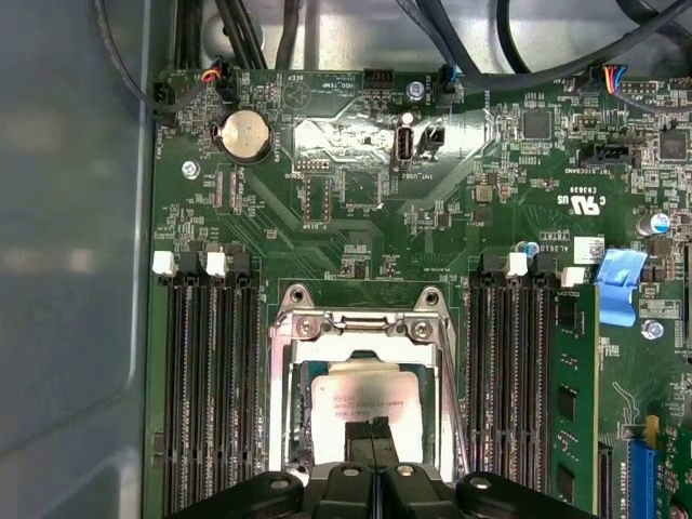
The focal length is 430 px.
In camera coordinates, the coin battery located at 243,135 has a depth of 6.9 inches.
Along the camera's viewing axis, the case wall located at 65,270 is 5.2 inches out.
The camera's distance to pixel 515,117 comes out to 7.1 inches.
The green memory stick located at 573,400 sits 6.1 inches from the camera.
Seen from the camera, of pixel 612,467 and pixel 98,267 the further one is pixel 612,467.
The depth of the grey cpu cover located at 363,323 is 6.8 inches.
